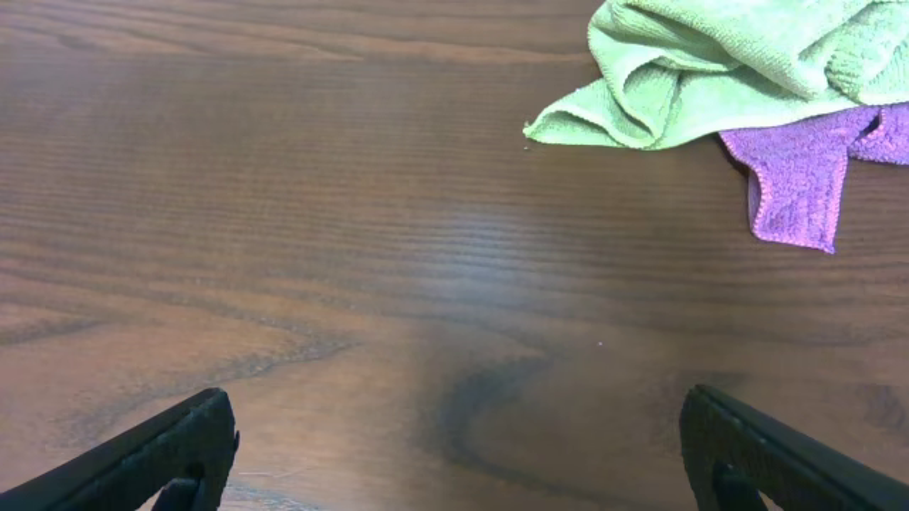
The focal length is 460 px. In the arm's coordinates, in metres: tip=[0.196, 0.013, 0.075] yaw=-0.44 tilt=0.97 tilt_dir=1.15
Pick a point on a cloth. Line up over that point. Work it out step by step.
Cloth: pixel (793, 155)
Where the gripper would land: (457, 470)
Error right in the image ≈ 0.153 m
Error up in the image ≈ 0.130 m
Image right, in the arm's axes = (cos(yaw), sin(yaw)) = (cos(-0.44), sin(-0.44)) = (0.905, -0.426)
Image up, in the arm's axes = (-sin(yaw), cos(yaw)) = (0.426, 0.905)
Move = error right × image right + error up × image up = 0.153 × (0.905, -0.426) + 0.130 × (0.426, 0.905) = (0.194, 0.052) m
Target = tip + move = (0.196, 0.013) + (0.194, 0.052) = (0.390, 0.065) m
Distance to move = √(0.194² + 0.052²) = 0.201 m
Lined up already (within 0.02 m)? 0.201 ≥ 0.02, so no
